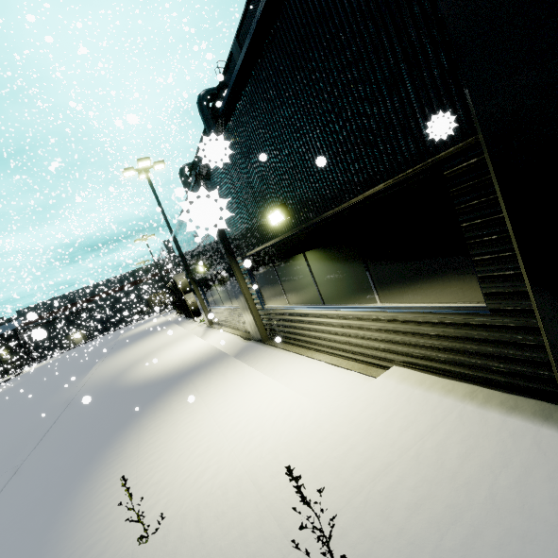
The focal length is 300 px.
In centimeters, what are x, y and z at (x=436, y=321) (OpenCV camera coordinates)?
(180, 48, 345)

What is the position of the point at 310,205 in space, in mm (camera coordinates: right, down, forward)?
(480, -1137, 4684)

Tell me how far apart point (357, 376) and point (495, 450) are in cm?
243

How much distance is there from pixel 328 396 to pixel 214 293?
9818 millimetres

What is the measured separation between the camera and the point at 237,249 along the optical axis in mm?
8334

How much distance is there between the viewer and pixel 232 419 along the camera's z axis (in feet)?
15.4

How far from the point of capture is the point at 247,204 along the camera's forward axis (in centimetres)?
662

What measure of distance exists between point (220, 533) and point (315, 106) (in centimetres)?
470

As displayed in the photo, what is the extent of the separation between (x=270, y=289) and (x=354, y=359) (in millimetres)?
3103

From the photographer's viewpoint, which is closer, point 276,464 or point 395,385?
point 276,464

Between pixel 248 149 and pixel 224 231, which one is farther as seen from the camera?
pixel 224 231

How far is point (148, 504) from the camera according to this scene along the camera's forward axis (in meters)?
3.48

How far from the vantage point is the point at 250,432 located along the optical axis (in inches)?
163

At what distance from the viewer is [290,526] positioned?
2505 mm

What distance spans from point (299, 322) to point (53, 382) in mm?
21293

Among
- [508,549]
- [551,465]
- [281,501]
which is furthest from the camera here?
[281,501]

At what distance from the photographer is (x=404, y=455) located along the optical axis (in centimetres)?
277

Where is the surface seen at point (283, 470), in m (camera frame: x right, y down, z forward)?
(0.05, 2.04, 3.18)

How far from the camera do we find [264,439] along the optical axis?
386 centimetres

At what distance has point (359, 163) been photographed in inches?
140

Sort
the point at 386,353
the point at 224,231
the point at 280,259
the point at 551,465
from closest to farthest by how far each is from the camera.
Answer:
the point at 551,465
the point at 386,353
the point at 280,259
the point at 224,231

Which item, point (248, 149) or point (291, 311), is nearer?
point (248, 149)

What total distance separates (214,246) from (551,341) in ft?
27.2
